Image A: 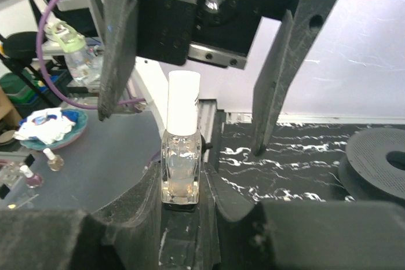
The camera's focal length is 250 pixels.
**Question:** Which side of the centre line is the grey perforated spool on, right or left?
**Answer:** right

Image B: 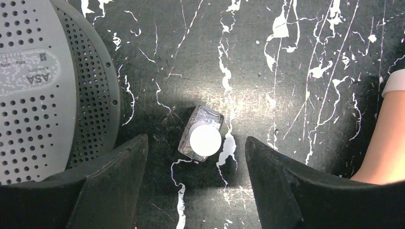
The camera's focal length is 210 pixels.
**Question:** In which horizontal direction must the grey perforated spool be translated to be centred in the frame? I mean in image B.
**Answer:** right

